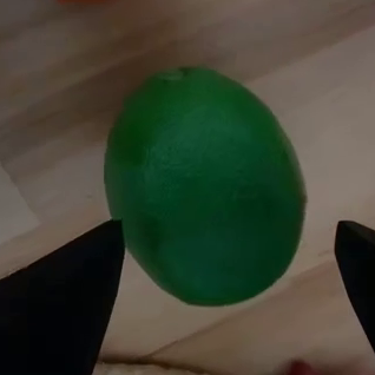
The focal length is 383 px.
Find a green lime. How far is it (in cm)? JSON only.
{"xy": [203, 188], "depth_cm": 10.9}
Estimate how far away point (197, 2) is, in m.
0.142
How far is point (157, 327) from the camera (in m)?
0.197
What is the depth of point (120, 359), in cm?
19.9
